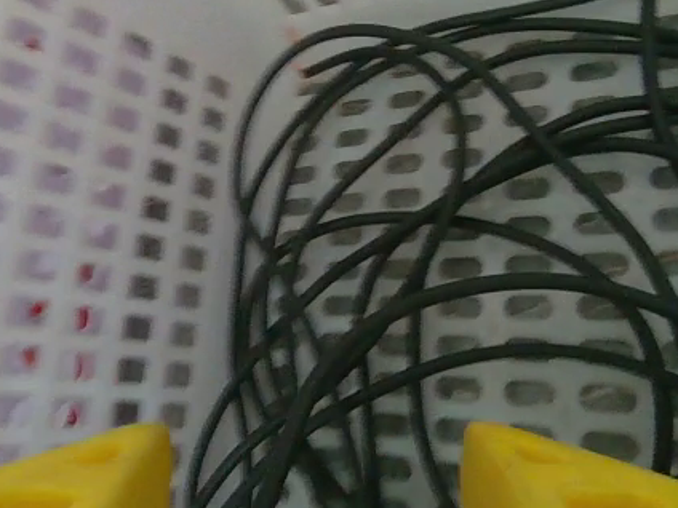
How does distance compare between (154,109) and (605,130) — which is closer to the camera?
(605,130)

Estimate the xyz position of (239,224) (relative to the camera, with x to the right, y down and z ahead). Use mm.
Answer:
(-29, -9, 178)

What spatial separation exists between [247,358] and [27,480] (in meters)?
0.091

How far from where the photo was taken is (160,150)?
0.161 m

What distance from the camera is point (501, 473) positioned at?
78 millimetres

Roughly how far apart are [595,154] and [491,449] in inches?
3.29

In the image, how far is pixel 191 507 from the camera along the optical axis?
0.509 feet

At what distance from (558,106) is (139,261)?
10.9cm

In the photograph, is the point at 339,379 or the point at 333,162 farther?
the point at 333,162

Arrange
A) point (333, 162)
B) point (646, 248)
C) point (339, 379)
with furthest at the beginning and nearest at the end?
point (333, 162), point (339, 379), point (646, 248)

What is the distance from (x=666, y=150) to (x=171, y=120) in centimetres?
11.8

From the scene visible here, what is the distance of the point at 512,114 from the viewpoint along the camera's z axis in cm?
14.1

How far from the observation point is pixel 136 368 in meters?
0.153

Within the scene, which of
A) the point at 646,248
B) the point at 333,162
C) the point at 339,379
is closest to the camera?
the point at 646,248

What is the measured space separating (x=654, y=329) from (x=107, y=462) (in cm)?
10.6

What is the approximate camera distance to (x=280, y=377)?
0.158 metres

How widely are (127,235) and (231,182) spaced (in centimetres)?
3.6

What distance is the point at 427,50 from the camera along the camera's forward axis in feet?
0.512

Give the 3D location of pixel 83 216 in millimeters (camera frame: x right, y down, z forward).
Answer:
(-60, -9, 145)

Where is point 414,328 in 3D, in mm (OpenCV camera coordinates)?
(18, 17, 147)

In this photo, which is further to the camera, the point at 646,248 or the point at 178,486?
the point at 178,486

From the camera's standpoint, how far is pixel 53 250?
139 mm

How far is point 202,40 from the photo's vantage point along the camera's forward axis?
0.552 ft
